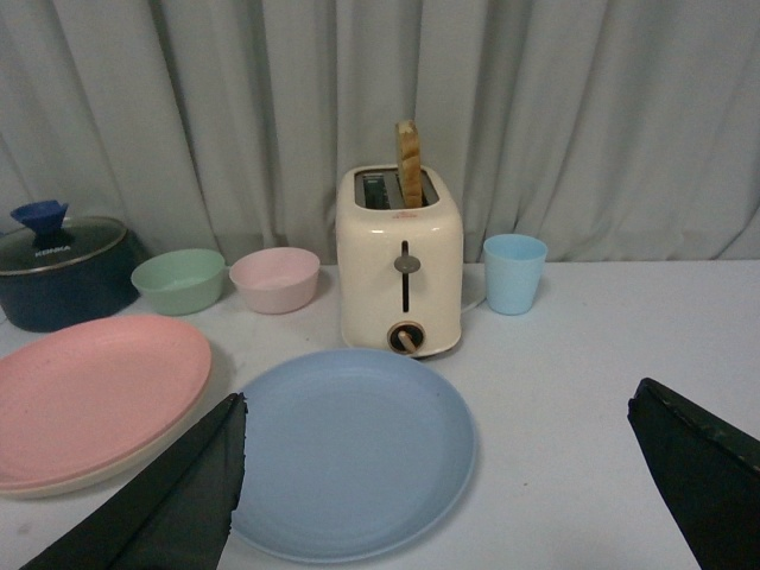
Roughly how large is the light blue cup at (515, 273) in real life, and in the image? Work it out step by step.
Physical size ≈ 10.3 cm
Edges: (515, 234), (515, 314)
Apparent size = 314 - 234 = 80 px
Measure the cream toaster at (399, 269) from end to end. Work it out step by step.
Physical size ≈ 19.1 cm
Edges: (399, 184), (399, 353)
Apparent size = 353 - 184 = 169 px
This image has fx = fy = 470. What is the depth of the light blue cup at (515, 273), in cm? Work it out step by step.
Depth = focal length × physical size / apparent size = 470 × 10.3 / 80 = 60.5 cm
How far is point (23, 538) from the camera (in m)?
0.350
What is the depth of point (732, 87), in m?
0.560
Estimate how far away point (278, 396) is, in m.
0.467
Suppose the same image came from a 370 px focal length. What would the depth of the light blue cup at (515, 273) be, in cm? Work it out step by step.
Depth = focal length × physical size / apparent size = 370 × 10.3 / 80 = 47.6 cm
